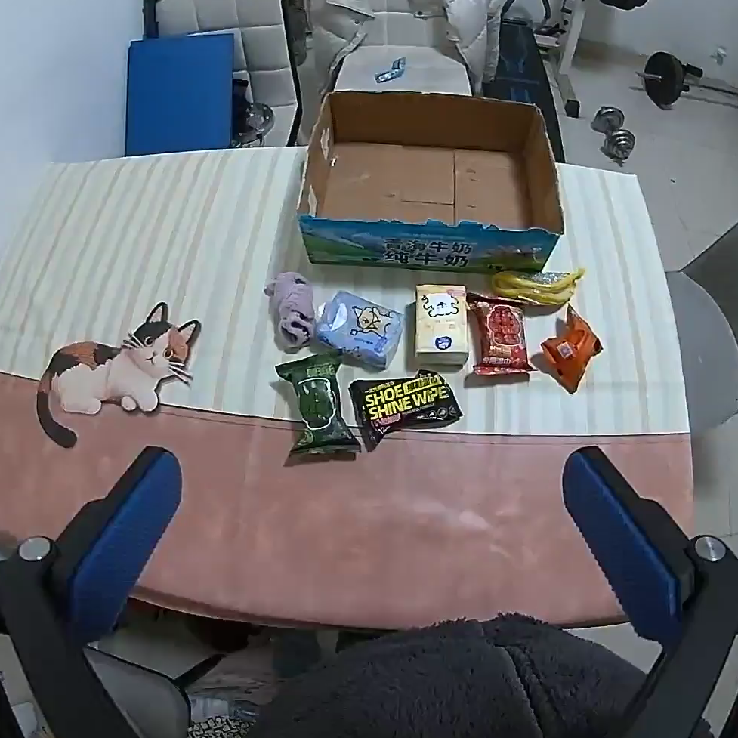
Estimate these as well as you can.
Q: Listing them right to left as the camera sees them, which should I name first, the orange packet at (574, 349) or the black shoe shine wipe pack at (408, 399)?
A: The orange packet.
Q: Suppose the green snack pouch was accidentally set down in the orange packet at (574, 349)'s spot. To return it, should it go right or left in this view?
A: Left.
Q: If a plate must go to the right of both the cream tissue pack at (442, 328) and the green snack pouch in the image, which one must it go beside, the green snack pouch or the cream tissue pack at (442, 328)?
A: The cream tissue pack.
